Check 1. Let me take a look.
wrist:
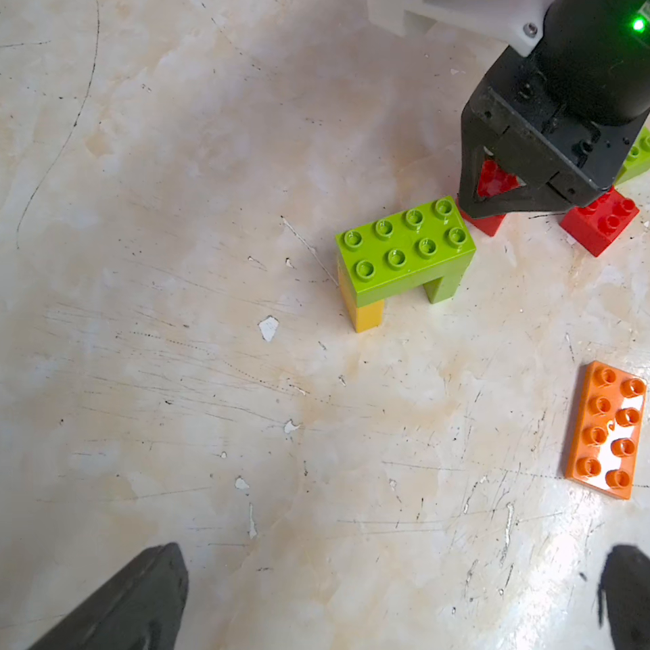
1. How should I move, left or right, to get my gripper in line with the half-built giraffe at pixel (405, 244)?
Right.
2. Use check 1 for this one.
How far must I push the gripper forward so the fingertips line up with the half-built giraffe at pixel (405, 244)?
14.9 cm.
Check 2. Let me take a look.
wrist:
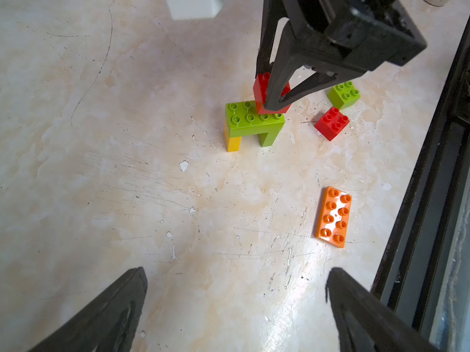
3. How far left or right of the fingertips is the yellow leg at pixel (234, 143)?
Right: 0.3 cm.
